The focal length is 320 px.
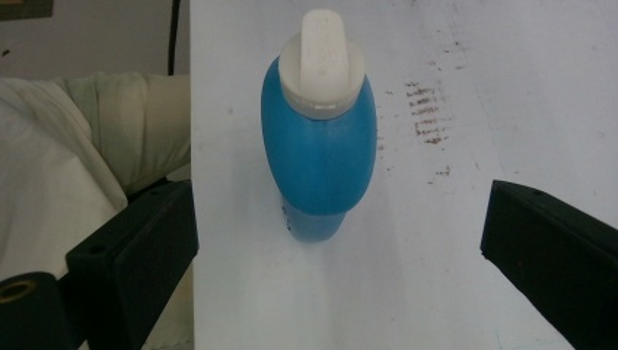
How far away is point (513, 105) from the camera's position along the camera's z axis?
324 mm

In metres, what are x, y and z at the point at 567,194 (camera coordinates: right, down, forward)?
(0.241, 0.019, 0.293)

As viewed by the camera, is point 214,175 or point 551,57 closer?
point 214,175

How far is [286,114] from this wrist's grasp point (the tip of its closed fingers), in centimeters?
4.0

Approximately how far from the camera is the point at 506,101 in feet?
1.069

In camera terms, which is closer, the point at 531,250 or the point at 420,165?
the point at 531,250

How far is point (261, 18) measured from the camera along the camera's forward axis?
35.7 cm

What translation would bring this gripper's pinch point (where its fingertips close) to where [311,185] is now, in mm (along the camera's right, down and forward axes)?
(-8, -2, 27)

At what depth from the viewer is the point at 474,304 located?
26.2cm

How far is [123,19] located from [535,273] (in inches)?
53.48

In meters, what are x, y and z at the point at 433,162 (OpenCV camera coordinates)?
(0.120, -0.012, 0.304)

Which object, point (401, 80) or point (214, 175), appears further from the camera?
point (401, 80)

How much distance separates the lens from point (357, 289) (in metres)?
0.266

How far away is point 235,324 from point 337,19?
239 millimetres

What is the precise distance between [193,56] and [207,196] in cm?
15.7

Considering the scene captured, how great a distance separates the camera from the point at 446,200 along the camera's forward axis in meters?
0.292

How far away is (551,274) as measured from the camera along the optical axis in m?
0.071

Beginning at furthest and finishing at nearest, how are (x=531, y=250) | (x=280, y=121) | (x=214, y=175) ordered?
(x=214, y=175), (x=280, y=121), (x=531, y=250)

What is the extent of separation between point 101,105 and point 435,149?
426 mm

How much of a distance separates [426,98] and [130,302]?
12.71 inches

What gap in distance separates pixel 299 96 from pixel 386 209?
198mm

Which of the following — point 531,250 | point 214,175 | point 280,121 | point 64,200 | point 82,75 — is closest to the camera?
point 531,250

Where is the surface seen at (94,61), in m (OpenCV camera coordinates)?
(-0.711, -0.373, 1.041)

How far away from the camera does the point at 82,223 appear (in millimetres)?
337

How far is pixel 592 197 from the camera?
0.293m

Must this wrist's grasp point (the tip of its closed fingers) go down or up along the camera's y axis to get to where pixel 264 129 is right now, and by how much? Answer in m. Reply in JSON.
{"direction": "up", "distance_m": 0.027}

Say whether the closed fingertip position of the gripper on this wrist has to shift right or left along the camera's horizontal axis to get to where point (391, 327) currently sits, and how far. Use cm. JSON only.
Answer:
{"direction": "right", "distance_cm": 5.8}
